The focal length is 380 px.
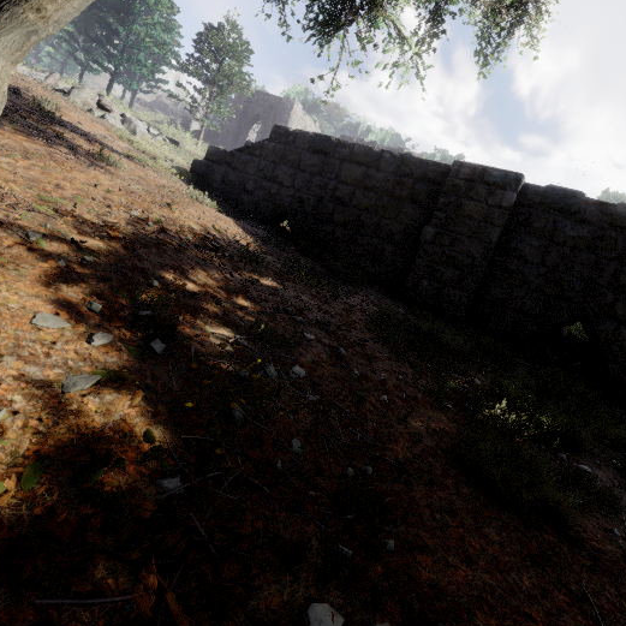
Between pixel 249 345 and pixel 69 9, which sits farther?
pixel 69 9

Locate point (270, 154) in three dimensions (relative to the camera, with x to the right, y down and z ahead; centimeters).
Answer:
(-104, -401, 951)

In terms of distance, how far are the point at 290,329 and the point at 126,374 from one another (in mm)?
1914

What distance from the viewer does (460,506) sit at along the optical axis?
2.27m

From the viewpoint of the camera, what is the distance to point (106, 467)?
4.90ft

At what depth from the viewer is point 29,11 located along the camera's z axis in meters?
3.38

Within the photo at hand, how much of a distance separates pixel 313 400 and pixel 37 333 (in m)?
1.59

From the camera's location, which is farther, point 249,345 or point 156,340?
point 249,345

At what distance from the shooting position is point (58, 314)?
2.13 metres

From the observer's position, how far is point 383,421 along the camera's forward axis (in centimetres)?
288

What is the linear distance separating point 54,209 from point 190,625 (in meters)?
3.26

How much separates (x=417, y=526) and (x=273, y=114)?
115ft

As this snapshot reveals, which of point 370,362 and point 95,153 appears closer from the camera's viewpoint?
point 370,362

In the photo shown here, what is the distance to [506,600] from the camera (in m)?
1.78

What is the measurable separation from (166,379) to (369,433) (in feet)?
4.48

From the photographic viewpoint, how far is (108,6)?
2499 centimetres

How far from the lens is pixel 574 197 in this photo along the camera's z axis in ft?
21.5

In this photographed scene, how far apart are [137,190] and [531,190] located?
263 inches

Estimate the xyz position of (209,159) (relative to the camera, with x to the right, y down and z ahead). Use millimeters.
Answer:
(-2787, -4205, 10368)

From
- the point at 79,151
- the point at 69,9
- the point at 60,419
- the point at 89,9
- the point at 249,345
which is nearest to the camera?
the point at 60,419

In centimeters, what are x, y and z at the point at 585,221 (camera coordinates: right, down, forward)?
(483, -163, 650)

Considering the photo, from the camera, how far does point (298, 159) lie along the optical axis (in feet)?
30.0

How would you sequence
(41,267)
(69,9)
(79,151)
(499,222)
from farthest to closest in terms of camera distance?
(499,222)
(79,151)
(69,9)
(41,267)
